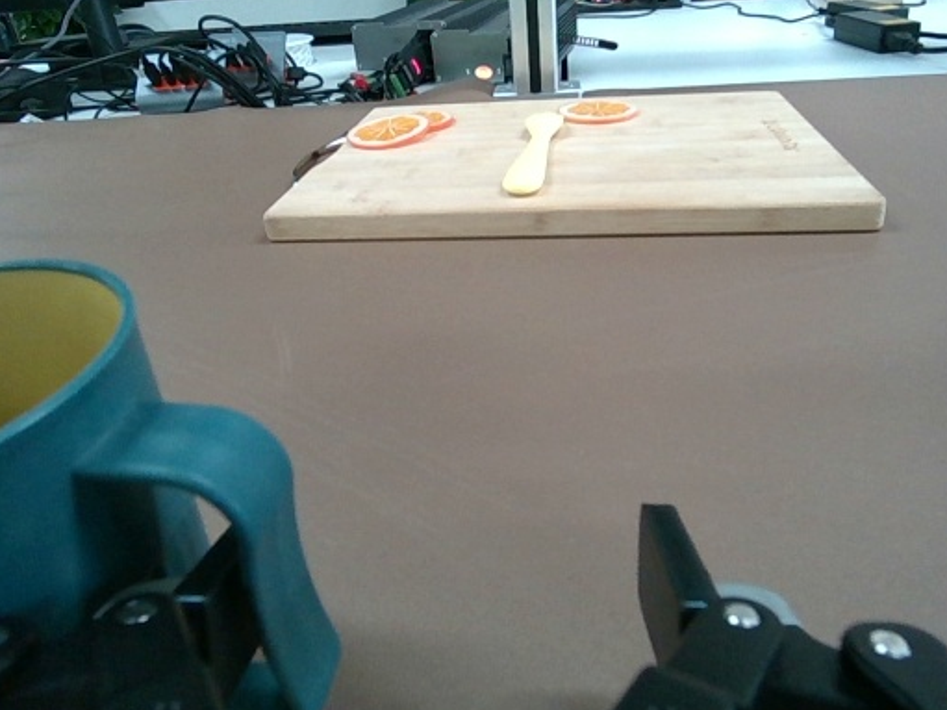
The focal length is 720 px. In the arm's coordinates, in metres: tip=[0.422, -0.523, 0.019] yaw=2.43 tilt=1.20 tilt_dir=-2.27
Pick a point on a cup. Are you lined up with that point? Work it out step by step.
Cup: pixel (58, 477)
Going straight down, the gripper lands at: (472, 633)
Offset right in the picture ≈ -0.053 m
Offset up in the picture ≈ -0.036 m (as if seen from straight overhead; perspective puts the point's pixel above the landing spot)
Picture right, in the arm's axes = (cos(yaw), sin(yaw)) = (cos(2.43), sin(2.43)) = (-0.757, 0.653)
Picture up, in the arm's axes = (-sin(yaw), cos(yaw)) = (-0.653, -0.757)
Move = offset right × picture right + offset up × picture up = -0.053 × (-0.757, 0.653) + (-0.036) × (-0.653, -0.757) = (0.064, -0.007) m
Goal = tip + move = (0.422, -0.523) + (0.064, -0.007) = (0.486, -0.530) m
Distance to move = √(0.064² + (-0.007)²) = 0.064 m
Lined up (within 0.02 m)? 0.064 ≥ 0.02, so no
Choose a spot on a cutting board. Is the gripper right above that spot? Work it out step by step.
Cutting board: pixel (725, 162)
Going straight down, the gripper lands at: (472, 633)
Offset right in the picture ≈ 0.142 m
Offset up in the picture ≈ 0.289 m
Picture right, in the arm's axes = (cos(yaw), sin(yaw)) = (cos(2.43), sin(2.43)) = (-0.757, 0.653)
Picture up, in the arm's axes = (-sin(yaw), cos(yaw)) = (-0.653, -0.757)
Move = offset right × picture right + offset up × picture up = 0.142 × (-0.757, 0.653) + 0.289 × (-0.653, -0.757) = (-0.296, -0.126) m
Goal = tip + move = (0.422, -0.523) + (-0.296, -0.126) = (0.126, -0.649) m
Distance to move = √((-0.296)² + (-0.126)²) = 0.322 m
Lined up (within 0.02 m)? 0.322 ≥ 0.02, so no
